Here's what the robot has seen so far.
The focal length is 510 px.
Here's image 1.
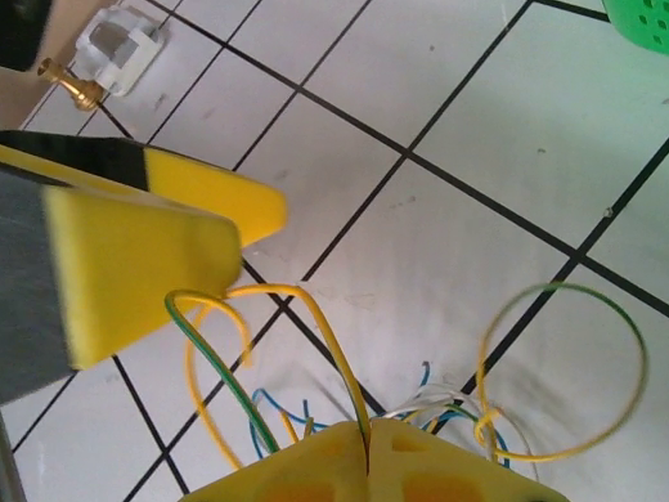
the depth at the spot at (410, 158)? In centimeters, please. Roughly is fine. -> approx. 25 cm
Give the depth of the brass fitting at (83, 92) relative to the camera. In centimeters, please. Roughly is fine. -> approx. 44 cm
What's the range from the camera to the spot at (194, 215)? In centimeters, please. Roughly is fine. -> approx. 11 cm
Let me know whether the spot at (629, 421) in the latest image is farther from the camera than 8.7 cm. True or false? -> true
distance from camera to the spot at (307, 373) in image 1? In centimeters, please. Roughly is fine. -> approx. 24 cm
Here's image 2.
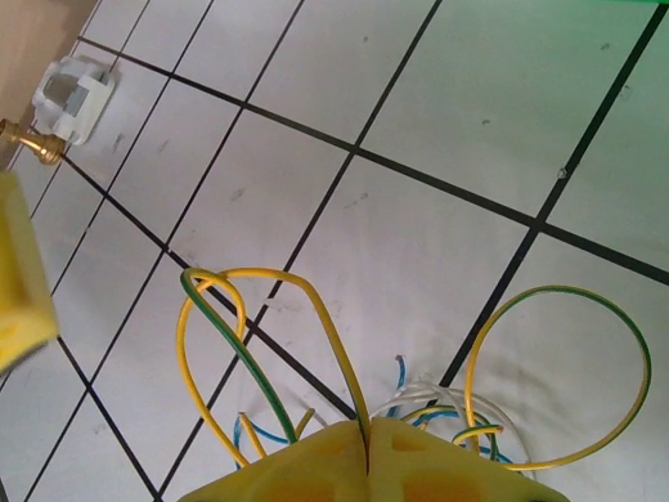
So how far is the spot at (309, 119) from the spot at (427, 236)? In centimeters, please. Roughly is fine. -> approx. 11 cm
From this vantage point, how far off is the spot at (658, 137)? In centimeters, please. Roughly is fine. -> approx. 17 cm
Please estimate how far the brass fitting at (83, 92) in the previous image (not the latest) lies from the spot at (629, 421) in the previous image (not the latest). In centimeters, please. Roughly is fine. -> approx. 46 cm
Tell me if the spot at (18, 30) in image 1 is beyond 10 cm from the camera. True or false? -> true
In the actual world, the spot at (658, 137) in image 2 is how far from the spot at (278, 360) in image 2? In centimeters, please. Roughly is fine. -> approx. 18 cm
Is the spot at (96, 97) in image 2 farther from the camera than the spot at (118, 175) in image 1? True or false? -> true
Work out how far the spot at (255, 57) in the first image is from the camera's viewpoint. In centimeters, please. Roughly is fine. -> approx. 36 cm
